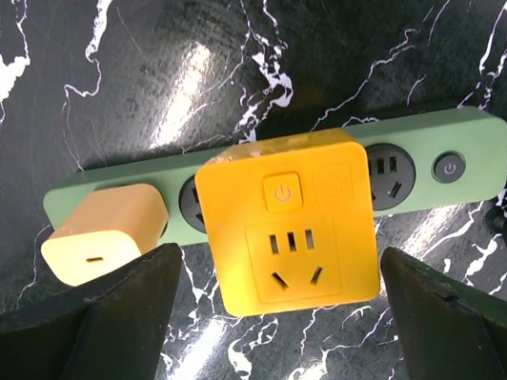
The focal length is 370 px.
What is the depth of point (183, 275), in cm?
25.4
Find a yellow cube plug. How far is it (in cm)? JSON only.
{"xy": [290, 218], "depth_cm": 13.1}
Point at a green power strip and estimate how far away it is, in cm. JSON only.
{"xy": [428, 170], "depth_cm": 19.2}
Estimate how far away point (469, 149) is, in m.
0.186
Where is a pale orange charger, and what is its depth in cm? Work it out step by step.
Pixel: (102, 233)
Edge pixels: (46, 261), (162, 200)
Apparent size = √((162 - 46)² + (261 - 200)²) = 131 px
True size ≈ 5.7 cm
Depth = focal length · true size / apparent size = 370 · 5.7 / 131 = 16.1 cm
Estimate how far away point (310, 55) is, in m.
0.196
